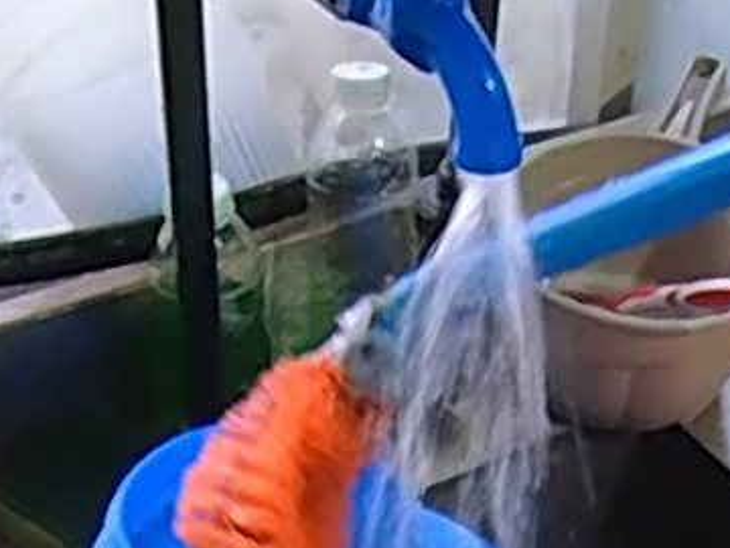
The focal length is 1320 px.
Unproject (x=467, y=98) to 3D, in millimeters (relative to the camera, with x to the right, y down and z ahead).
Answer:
(29, -50, 372)

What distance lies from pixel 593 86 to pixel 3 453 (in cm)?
46.8

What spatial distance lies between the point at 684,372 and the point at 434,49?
0.385 meters

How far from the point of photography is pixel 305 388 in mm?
482

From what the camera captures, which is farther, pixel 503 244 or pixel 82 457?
pixel 82 457

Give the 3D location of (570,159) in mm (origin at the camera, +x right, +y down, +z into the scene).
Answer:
(122, -68, 775)

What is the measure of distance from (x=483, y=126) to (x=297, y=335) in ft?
1.337

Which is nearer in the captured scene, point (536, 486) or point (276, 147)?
point (536, 486)

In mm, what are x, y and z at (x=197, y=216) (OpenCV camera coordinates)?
(-77, -27, 612)

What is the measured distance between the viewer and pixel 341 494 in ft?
1.577

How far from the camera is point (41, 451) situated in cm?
75.2

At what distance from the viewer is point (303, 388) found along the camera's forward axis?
1.578 feet

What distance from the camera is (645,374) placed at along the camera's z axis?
27.79 inches

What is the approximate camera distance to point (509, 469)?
1.347ft

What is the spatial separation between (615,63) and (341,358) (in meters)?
0.496

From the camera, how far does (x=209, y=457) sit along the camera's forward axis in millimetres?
480

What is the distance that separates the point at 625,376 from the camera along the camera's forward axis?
70.9cm

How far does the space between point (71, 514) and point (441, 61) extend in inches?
18.59

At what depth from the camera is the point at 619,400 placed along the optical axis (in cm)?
73.1

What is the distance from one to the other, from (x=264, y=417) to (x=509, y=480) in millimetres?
107
